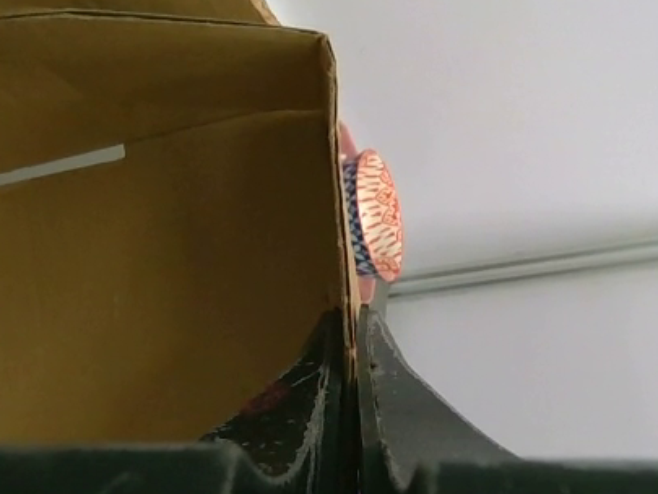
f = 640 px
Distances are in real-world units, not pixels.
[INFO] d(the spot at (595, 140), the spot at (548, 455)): 349 mm.
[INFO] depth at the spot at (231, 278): 167 mm.
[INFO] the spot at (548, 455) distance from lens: 669 mm.
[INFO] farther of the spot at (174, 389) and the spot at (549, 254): The spot at (549, 254).
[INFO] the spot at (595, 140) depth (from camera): 692 mm.
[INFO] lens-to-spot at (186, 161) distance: 171 mm.
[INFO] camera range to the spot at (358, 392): 96 mm.
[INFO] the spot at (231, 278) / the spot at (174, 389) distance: 34 mm.
